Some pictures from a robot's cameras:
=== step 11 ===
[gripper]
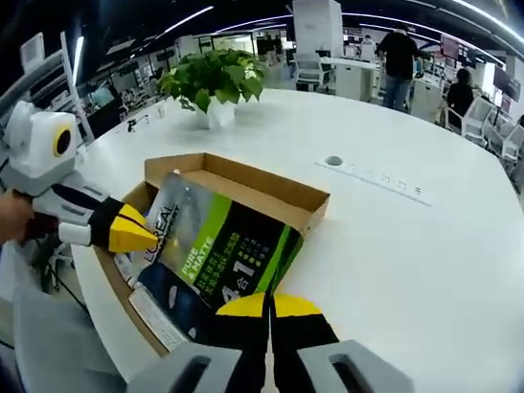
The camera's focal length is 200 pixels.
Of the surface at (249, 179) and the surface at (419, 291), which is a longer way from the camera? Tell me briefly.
The surface at (249, 179) is further.
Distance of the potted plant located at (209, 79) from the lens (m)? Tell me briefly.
0.536 m from the camera.
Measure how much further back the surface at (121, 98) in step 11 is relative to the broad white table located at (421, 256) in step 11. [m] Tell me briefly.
About 4.131 m further away.
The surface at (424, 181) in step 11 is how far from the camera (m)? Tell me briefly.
Approximately 0.364 m.
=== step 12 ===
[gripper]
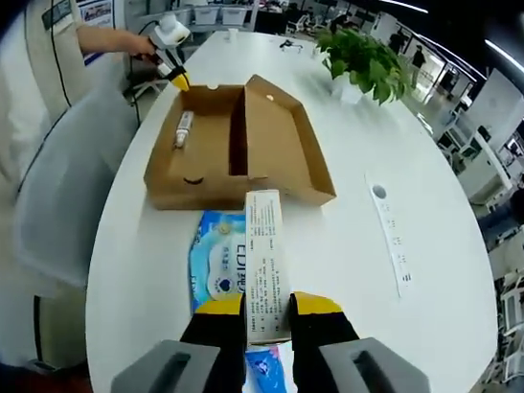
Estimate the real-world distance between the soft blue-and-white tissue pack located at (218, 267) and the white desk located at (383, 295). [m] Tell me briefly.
I get 0.292 m.
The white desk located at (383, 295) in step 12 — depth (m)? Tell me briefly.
Maybe 0.284 m.
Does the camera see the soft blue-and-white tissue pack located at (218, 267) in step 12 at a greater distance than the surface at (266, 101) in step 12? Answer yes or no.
No.
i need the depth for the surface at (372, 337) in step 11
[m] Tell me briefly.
Estimated at 0.178 m.
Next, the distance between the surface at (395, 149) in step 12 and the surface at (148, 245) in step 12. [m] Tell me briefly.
Best guess: 0.724 m.
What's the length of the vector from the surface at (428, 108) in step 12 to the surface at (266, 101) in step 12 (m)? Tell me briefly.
~5.571 m
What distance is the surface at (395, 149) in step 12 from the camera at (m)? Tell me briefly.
About 0.554 m from the camera.
